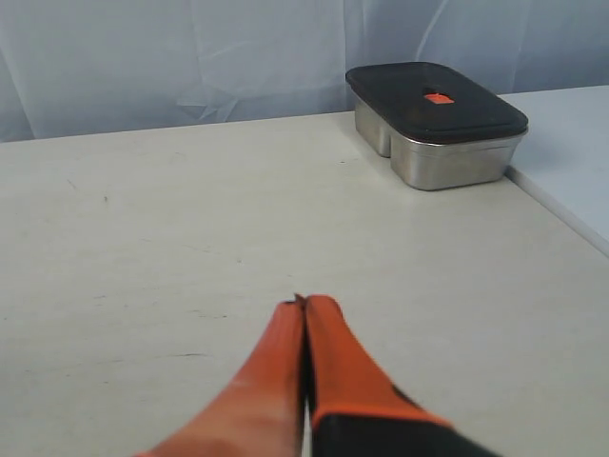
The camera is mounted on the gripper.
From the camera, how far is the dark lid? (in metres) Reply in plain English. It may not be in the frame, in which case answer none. Depth: 0.48 meters.
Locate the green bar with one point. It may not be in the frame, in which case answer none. none
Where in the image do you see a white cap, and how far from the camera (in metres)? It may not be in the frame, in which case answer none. none
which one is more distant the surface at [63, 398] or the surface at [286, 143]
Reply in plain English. The more distant is the surface at [286, 143].
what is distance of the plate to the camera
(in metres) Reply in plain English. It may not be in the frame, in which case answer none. none
